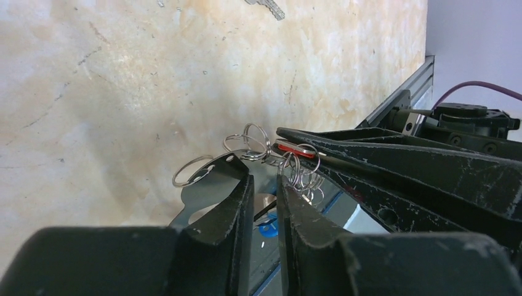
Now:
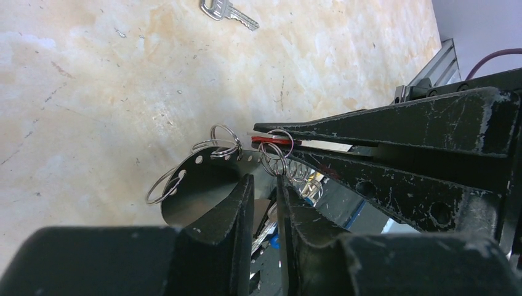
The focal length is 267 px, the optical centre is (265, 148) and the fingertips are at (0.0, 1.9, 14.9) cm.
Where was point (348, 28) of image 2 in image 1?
[357, 31]
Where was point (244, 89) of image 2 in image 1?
[261, 78]
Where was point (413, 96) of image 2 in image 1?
[424, 126]
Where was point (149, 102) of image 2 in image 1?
[176, 79]
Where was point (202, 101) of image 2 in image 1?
[223, 85]
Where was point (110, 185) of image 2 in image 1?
[129, 158]
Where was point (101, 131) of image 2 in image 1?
[128, 103]
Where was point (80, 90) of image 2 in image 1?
[114, 57]
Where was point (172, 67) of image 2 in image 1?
[202, 46]
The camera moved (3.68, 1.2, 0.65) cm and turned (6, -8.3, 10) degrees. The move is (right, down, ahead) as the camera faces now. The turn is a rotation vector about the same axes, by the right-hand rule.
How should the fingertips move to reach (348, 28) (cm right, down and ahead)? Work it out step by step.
Same point in image 1: (357, 31)
Lens distortion: small
Corrected for the turn = (357, 31) rotated by (-6, 8.3, -10) degrees = (377, 40)
Parallax in x = 377 − 348 = 29 px
Pixels from centre = 377 − 265 = 112 px
Depth = (focal length × move right − pixels from centre × move ahead) / parallax = (267 × 3.68 − 112 × 0.65) / 29 = (982.56 − 72.8) / 29 = 909.76 / 29 = 31.4 cm
Right of the camera ≈ 9.9 cm
Down from the camera ≈ -14.2 cm
From the fingertips = (right, down, depth) − fingertips = (9.9, -14.2, 31.4) − (0.0, 1.9, 14.9) = (9.9, -16.1, 16.5) cm
Is that point where the fingertips would close? no
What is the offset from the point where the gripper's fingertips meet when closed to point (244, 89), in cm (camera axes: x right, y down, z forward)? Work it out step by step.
Same point in image 1: (261, 78)
Lens distortion: small
Corrected for the turn = (261, 78) rotated by (-6, 8.3, -10) degrees = (290, 105)
Parallax in x = 290 − 244 = 46 px
Pixels from centre = 290 − 265 = 25 px
Depth = (focal length × move right − pixels from centre × move ahead) / parallax = (267 × 3.68 − 25 × 0.65) / 46 = (982.56 − 16.25) / 46 = 966.31 / 46 = 21.0 cm
Right of the camera = (x − centre x) × depth / focal length = (244 − 265) × 21.0 / 267 = -1.7 cm
Down from the camera = (y − centre y) × depth / focal length = (89 − 148) × 21.0 / 267 = -4.6 cm
From the fingertips = (right, down, depth) − fingertips = (-1.7, -4.6, 21.0) − (0.0, 1.9, 14.9) = (-1.7, -6.5, 6.1) cm
Is that point where the fingertips would close? no
